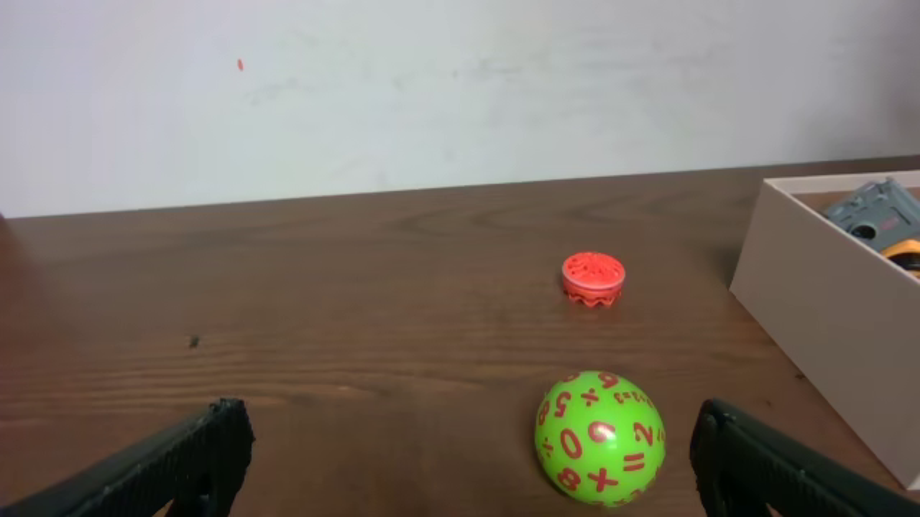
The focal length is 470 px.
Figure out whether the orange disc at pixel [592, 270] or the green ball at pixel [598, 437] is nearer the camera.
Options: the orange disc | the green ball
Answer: the green ball
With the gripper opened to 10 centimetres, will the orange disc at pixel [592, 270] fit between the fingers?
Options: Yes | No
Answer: Yes
